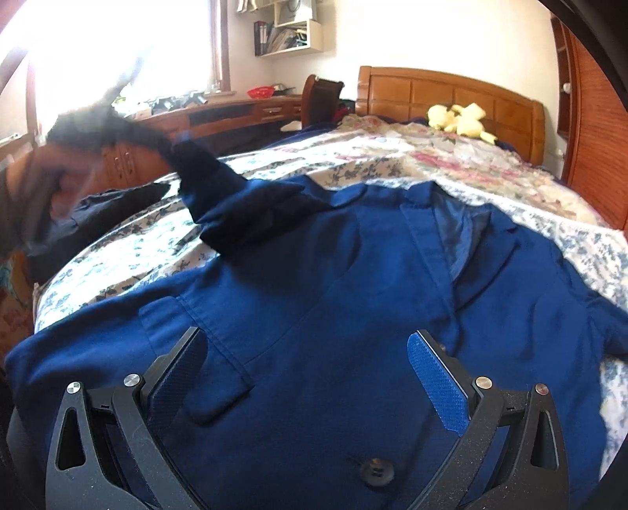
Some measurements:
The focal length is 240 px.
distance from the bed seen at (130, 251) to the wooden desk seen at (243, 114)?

1351 mm.

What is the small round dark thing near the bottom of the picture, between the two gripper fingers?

It is a button on the blue garment.

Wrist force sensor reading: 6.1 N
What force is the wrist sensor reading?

6.1 N

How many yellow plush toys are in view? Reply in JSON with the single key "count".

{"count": 1}

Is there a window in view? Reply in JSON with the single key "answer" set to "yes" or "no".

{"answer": "yes"}

